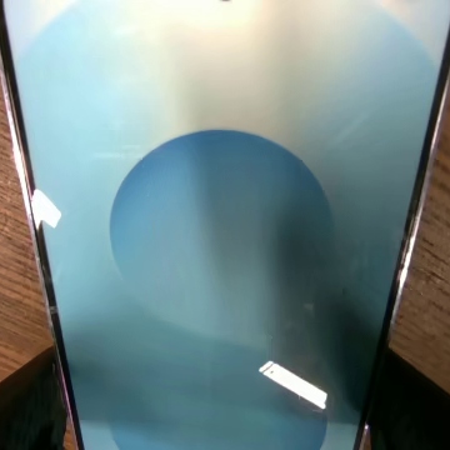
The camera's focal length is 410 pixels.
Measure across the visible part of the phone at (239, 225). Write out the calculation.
Physical size ≈ 7.7 cm
Edges: (30, 225), (416, 225)
Size in the image = 416 − 30 = 386 px
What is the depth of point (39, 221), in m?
0.077
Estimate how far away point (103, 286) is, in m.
0.080
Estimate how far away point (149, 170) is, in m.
0.074
